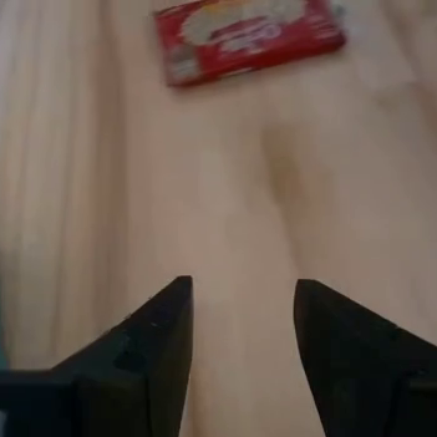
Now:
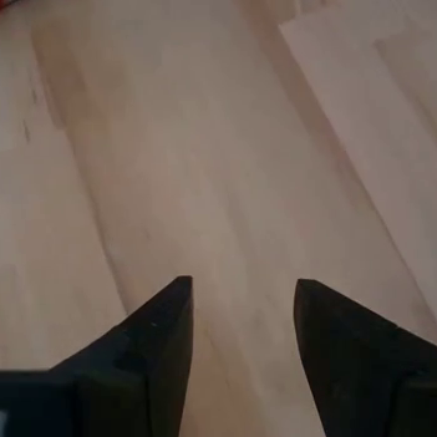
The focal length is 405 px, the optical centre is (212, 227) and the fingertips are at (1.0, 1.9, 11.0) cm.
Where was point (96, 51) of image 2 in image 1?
[309, 149]
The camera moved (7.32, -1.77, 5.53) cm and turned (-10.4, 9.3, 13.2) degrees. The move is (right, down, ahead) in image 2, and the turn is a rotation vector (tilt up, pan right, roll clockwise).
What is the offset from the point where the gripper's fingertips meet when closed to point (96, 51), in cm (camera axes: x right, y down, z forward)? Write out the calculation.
Match in image 1: (309, 149)
Lens distortion: small
Without the rotation = (309, 149) rotated by (10.4, -9.3, -13.2) degrees = (216, 59)
Shift in x = 216 − 96 = 120 px
Pixels from centre = 216 − 212 = 4 px
Depth = (focal length × move right − pixels from centre × move ahead) ÷ shift = (405 × 7.32 − 4 × 5.53) ÷ 120 = (2964.6 − 22.12) ÷ 120 = 2942.48 ÷ 120 = 24.5 cm
Right of the camera ≈ -7.1 cm
Down from the camera ≈ -10.8 cm
From the fingertips = (right, down, depth) − fingertips = (-7.1, -10.8, 24.5) − (1.0, 1.9, 11.0) = (-8.1, -12.7, 13.5) cm
Is that point where the fingertips would close? no
